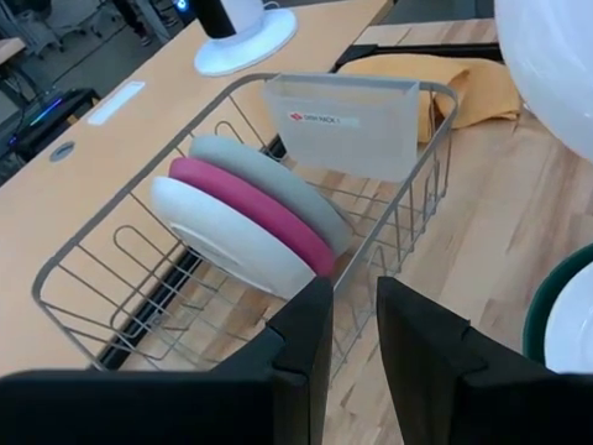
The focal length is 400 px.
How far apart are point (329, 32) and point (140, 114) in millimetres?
502

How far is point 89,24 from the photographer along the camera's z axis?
469.0 centimetres

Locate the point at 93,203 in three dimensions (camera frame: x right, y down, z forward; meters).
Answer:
(-0.400, -0.038, 0.808)

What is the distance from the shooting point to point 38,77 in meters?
2.297

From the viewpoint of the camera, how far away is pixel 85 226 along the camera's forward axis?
1.483ft

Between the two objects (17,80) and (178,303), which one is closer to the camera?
(178,303)

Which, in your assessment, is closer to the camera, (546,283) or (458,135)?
(546,283)

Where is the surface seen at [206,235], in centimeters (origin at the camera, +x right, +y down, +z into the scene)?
(-7.5, 1.1, 34.3)

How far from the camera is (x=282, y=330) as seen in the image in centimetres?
7.3

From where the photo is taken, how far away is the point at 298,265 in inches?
13.76

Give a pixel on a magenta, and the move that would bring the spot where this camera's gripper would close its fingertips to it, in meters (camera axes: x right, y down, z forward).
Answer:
(257, 210), offset (-0.047, -0.030, 0.226)

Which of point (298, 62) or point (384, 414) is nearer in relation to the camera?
point (384, 414)

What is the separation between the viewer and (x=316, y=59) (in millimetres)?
839

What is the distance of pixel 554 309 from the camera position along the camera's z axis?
31.4 cm

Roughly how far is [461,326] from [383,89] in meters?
0.386

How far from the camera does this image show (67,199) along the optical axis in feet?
2.824

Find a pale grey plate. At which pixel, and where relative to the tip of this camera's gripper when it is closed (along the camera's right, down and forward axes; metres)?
(277, 186), offset (-0.032, -0.051, 0.237)

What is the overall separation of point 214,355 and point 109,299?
21.6cm

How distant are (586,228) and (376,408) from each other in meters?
0.275
